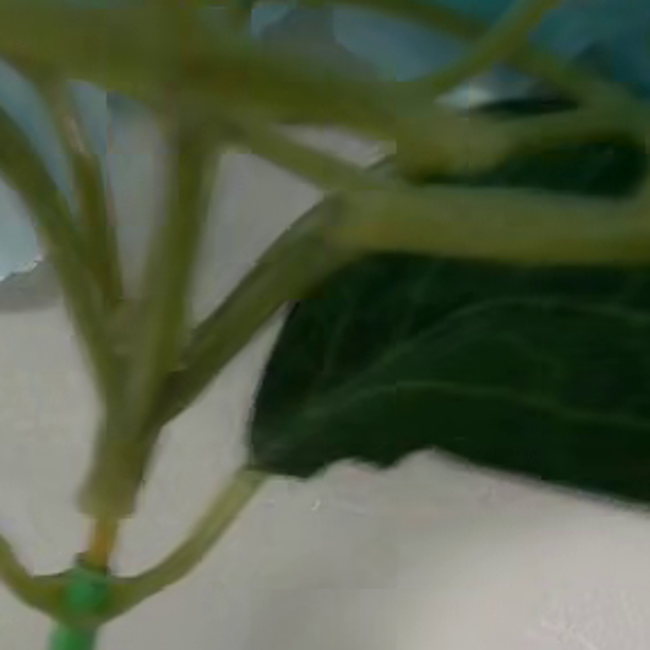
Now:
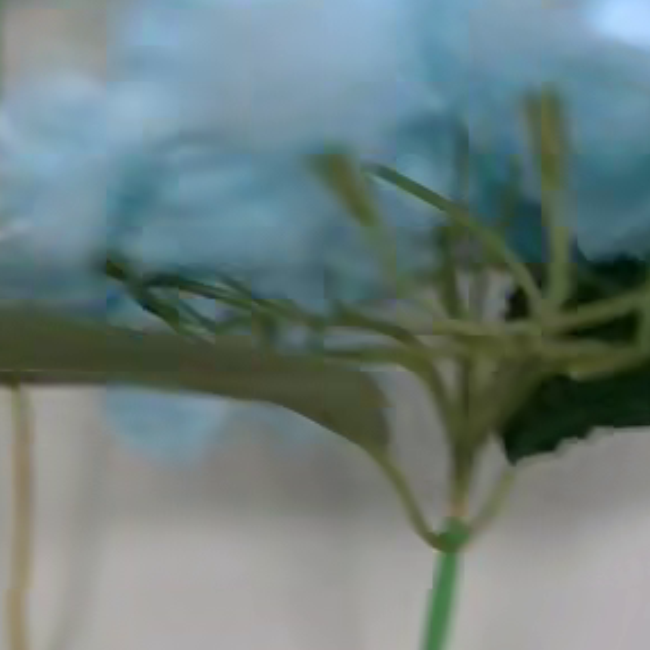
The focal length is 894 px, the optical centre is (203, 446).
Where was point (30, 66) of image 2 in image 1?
out of view
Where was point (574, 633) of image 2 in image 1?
out of view
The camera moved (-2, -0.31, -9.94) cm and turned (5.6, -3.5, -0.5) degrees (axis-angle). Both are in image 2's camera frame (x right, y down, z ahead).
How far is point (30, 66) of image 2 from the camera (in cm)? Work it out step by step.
Match in image 1: out of view, so can't triangulate
Estimated depth ≈ 20.2 cm
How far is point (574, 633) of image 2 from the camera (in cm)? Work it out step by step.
Match in image 1: out of view, so can't triangulate
Estimated depth ≈ 19.7 cm
